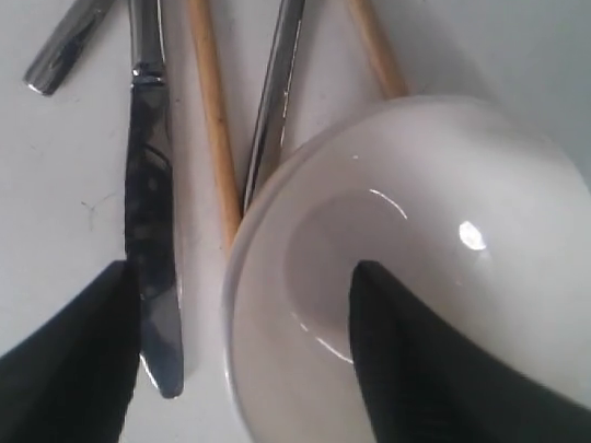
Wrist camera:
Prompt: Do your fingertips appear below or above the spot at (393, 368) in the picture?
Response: Above

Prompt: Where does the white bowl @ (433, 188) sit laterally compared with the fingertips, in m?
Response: Right: 0.059 meters

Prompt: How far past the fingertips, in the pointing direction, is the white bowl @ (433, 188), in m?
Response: 0.054 meters

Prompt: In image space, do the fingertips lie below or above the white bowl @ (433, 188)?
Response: Below

